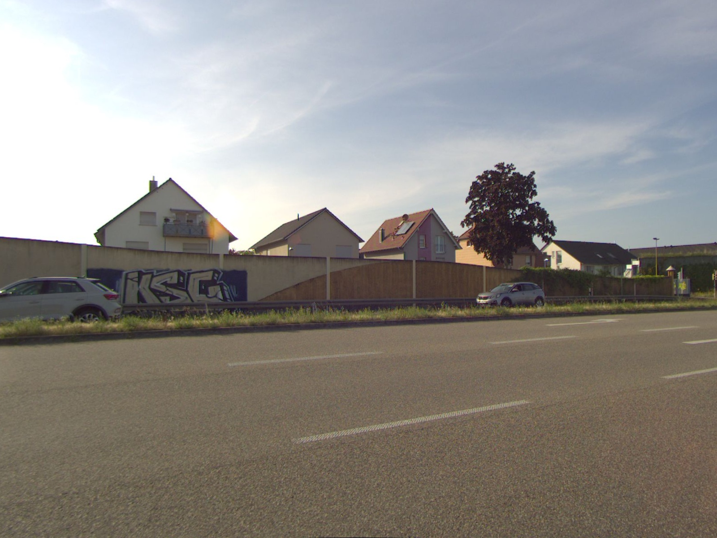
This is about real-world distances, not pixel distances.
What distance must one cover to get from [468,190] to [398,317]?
29186 millimetres

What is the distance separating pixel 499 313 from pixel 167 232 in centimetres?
3298

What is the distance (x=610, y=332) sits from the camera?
11.4m

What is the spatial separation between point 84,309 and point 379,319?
818cm

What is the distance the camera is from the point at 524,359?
7.81m

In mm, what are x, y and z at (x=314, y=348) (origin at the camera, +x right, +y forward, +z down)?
(-872, 8692, 1495)

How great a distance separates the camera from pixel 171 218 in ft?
136

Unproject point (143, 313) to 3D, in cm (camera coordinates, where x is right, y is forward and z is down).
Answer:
(-572, 1174, 114)

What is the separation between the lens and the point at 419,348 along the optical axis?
8.72 meters

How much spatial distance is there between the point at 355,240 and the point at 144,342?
41.7 meters

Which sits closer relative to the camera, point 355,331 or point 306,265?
point 355,331

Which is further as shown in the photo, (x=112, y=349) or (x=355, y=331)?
(x=355, y=331)

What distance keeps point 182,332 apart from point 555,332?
932 cm

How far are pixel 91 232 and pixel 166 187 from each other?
7.36 meters

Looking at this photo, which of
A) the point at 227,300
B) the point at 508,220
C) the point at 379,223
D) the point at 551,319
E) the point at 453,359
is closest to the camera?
the point at 453,359

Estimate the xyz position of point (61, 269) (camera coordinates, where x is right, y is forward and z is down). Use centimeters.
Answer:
(-1308, 1946, 3)

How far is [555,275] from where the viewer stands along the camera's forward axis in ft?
113

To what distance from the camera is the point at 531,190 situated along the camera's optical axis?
38.8m

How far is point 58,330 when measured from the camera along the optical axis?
9.74m

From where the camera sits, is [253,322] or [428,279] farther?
[428,279]

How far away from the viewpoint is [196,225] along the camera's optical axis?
4080 cm

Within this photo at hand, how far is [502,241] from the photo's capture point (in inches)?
1499

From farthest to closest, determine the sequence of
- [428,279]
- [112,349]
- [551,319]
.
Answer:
1. [428,279]
2. [551,319]
3. [112,349]
